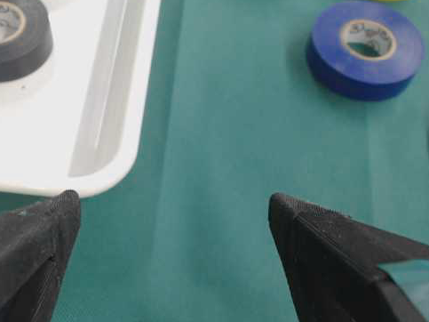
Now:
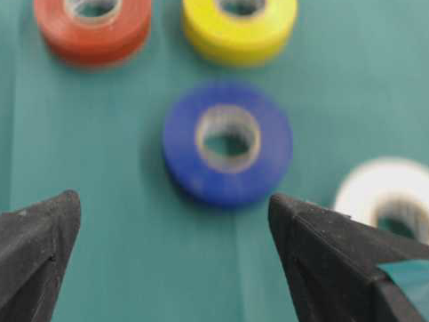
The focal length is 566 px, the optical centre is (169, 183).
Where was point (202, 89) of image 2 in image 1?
[348, 4]
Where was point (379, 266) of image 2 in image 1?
on the gripper
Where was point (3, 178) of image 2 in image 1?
[171, 51]
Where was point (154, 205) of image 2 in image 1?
[297, 88]
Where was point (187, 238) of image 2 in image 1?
[324, 116]
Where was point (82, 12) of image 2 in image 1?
out of view
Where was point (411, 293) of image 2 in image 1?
on the gripper
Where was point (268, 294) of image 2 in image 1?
[392, 168]
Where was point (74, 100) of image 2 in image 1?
[234, 6]
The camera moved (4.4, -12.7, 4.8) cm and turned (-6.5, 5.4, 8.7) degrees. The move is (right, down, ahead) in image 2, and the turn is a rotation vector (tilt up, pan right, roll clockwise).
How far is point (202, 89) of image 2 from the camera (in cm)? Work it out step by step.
Match in image 1: (348, 4)
Lens distortion: small
With the camera's turn undone = (348, 4) rotated by (6.5, -5.4, -8.7) degrees = (263, -86)
Parallax in y = -86 - 89 = -175 px
Pixels from centre = -86 - 183 = -269 px
Depth = (focal length * move down - pixels from centre * move ahead) / parallax = (566 * (-12.7) - (-269) * 4.8) / (-175) = (-7188.2 - (-1291.2)) / (-175) = -5897 / (-175) = 33.7 cm
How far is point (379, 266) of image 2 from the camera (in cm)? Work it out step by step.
Match in image 1: it moves with the camera, so can't triangulate
Estimated depth ≈ 10.1 cm
